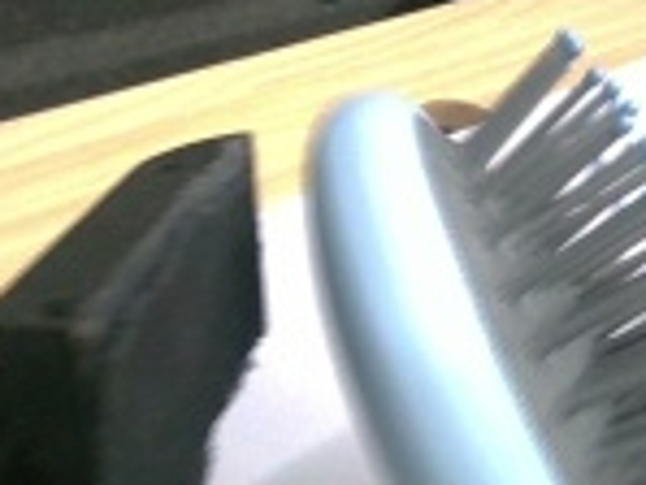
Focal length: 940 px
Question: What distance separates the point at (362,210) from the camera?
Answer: about 87 mm

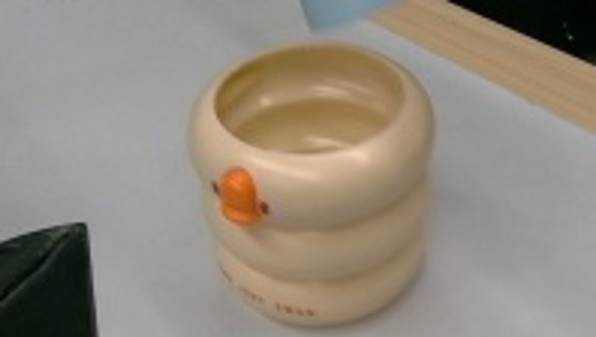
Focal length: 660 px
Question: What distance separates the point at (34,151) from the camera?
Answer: about 414 mm

